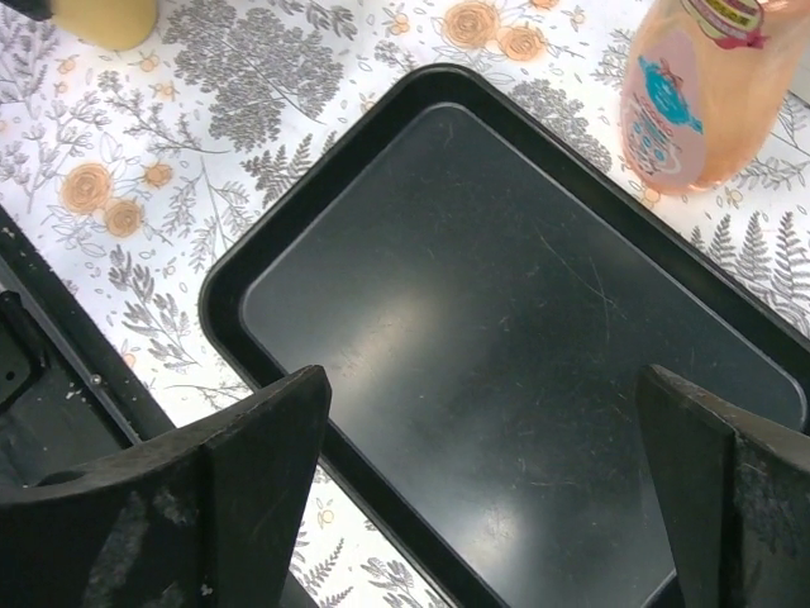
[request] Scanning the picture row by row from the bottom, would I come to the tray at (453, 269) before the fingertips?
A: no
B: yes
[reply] A: no
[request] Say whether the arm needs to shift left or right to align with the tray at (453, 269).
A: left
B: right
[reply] A: left
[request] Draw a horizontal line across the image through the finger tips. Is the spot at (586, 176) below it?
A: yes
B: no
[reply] B: no
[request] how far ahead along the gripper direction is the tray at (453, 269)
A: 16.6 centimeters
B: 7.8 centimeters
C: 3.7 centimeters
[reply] A: 16.6 centimeters
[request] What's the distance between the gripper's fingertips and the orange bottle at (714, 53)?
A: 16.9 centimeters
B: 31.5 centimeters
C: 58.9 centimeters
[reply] A: 16.9 centimeters
